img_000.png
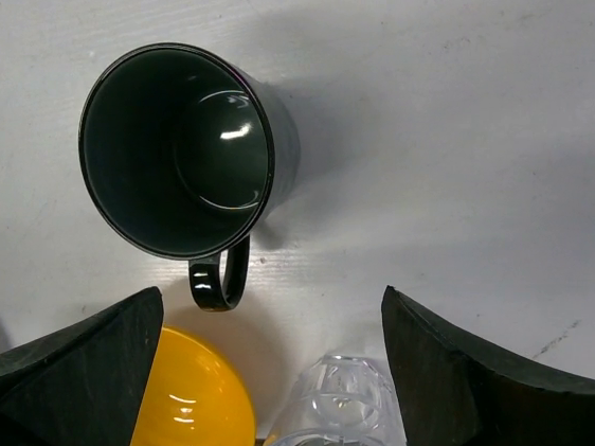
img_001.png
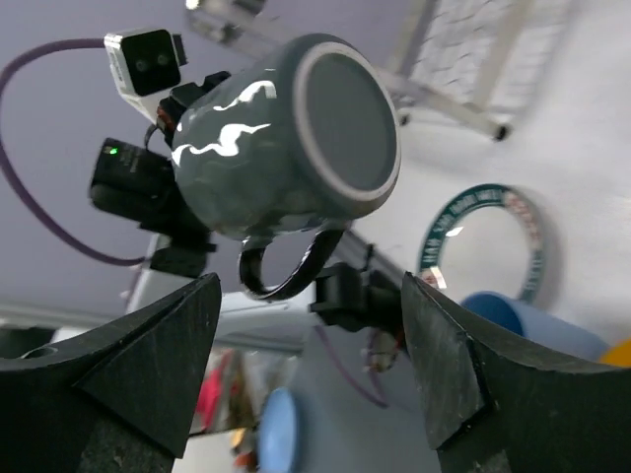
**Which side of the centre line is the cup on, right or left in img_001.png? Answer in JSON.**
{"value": "right"}

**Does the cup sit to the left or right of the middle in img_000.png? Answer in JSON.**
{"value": "left"}

